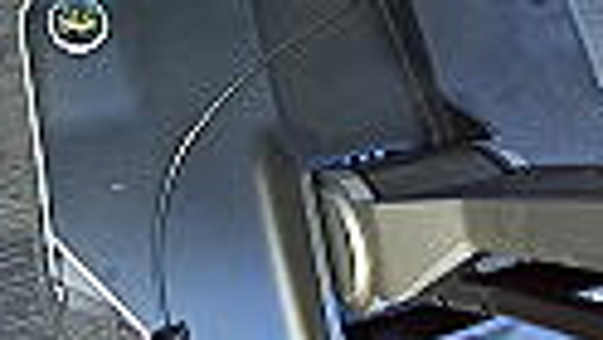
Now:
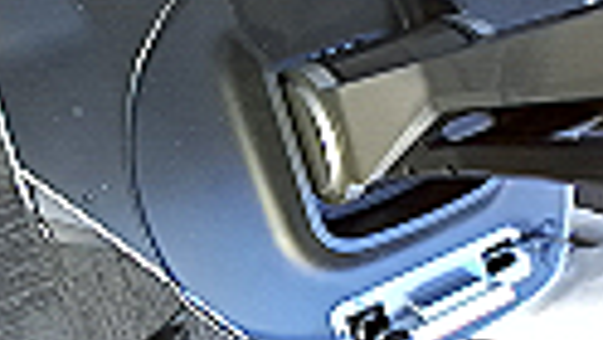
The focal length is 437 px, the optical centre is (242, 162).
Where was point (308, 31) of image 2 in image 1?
[343, 134]
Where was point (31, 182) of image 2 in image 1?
[61, 251]
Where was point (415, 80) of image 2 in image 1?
[454, 215]
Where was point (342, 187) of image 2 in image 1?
[367, 299]
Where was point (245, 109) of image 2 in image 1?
[277, 205]
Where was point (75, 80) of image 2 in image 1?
[119, 157]
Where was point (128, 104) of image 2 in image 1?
[167, 186]
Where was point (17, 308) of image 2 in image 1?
out of view
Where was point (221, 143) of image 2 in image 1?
[249, 235]
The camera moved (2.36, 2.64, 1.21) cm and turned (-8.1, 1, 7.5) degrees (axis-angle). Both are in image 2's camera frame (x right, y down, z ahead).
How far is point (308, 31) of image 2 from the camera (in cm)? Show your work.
Match in image 1: (343, 134)
Lens distortion: small
Without the rotation = (343, 134) rotated by (8.1, -1, -7.5) degrees = (328, 59)
Disparity in y = 59 - 31 = 28 px
Pixels from centre = 59 - 162 = -103 px
Depth = (focal length * move down - pixels from centre * move ahead) / disparity = (437 * 2.64 - (-103) * 1.21) / 28 = (1153.68 - (-124.63)) / 28 = 1278.31 / 28 = 45.7 cm
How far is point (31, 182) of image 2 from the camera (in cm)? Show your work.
Match in image 1: (61, 251)
Lens distortion: small
Without the rotation = (61, 251) rotated by (8.1, -1, -7.5) degrees = (65, 211)
Disparity in x = 65 - 31 = 34 px
Pixels from centre = 65 - 242 = -177 px
Depth = (focal length * move right - pixels from centre * move ahead) / disparity = (437 * 2.36 - (-177) * 1.21) / 34 = (1031.32 - (-214.17)) / 34 = 1245.49 / 34 = 36.6 cm
